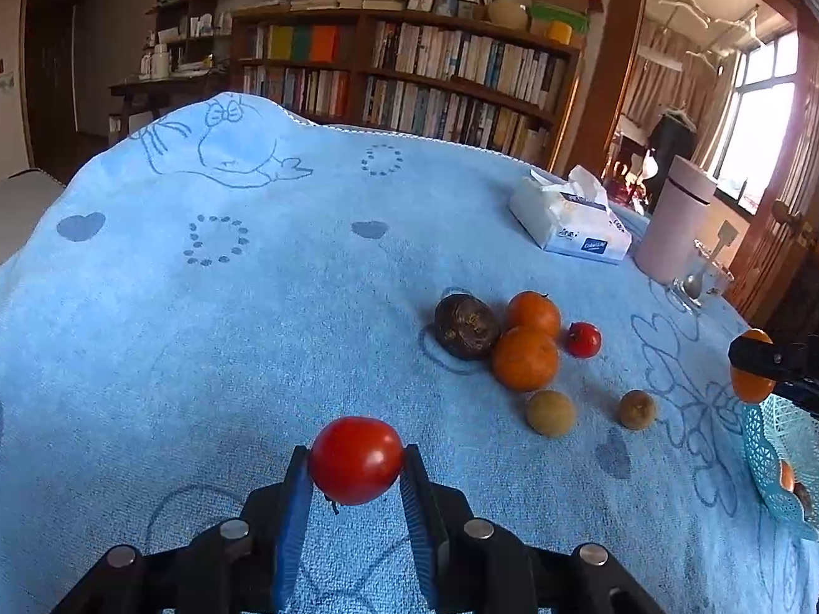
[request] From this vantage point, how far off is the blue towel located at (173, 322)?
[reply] ~0.204 m
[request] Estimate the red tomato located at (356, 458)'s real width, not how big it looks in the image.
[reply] ~0.028 m
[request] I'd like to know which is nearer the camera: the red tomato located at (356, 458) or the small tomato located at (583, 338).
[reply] the red tomato
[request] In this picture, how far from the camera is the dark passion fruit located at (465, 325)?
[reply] ~0.216 m
